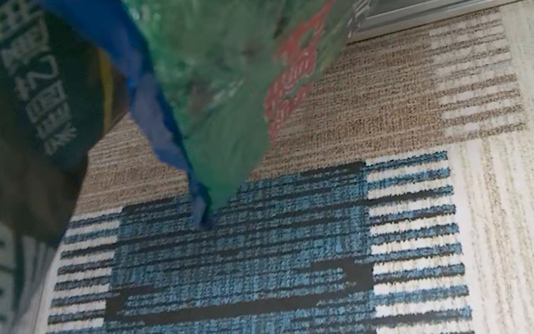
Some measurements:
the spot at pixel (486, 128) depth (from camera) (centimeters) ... 29.7
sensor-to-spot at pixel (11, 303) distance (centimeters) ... 12.4
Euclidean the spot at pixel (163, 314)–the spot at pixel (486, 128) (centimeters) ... 31.3
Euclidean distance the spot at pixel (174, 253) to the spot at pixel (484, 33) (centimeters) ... 33.9
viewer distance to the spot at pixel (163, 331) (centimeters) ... 40.3
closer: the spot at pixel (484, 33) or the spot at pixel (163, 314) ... spot at pixel (484, 33)
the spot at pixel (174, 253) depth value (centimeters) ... 42.1
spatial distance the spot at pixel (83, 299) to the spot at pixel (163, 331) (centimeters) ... 10.1
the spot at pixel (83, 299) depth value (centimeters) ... 46.1
